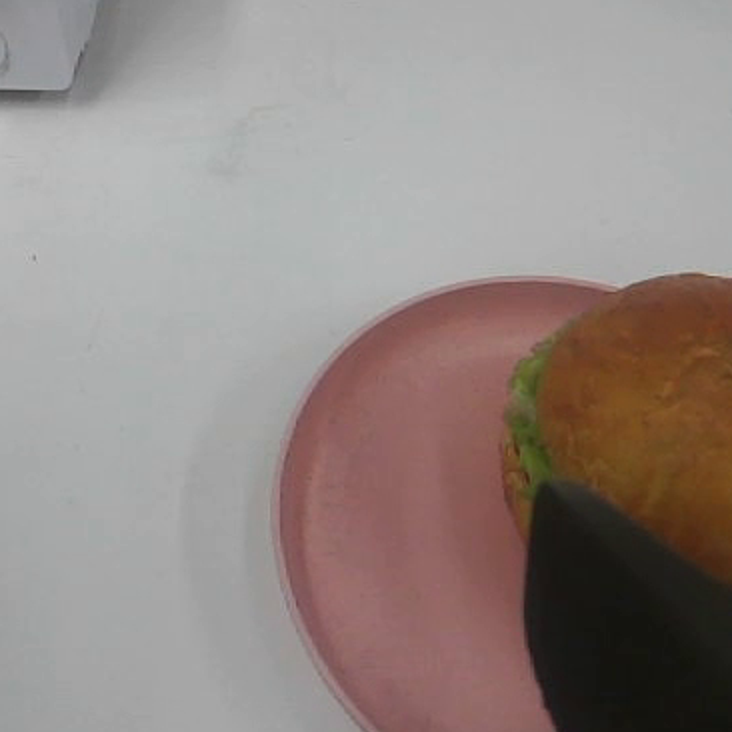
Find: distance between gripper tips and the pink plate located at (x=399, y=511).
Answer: ~26.0 centimetres
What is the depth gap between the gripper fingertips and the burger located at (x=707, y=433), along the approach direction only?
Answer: ~15.6 centimetres
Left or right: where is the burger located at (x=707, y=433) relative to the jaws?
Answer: right
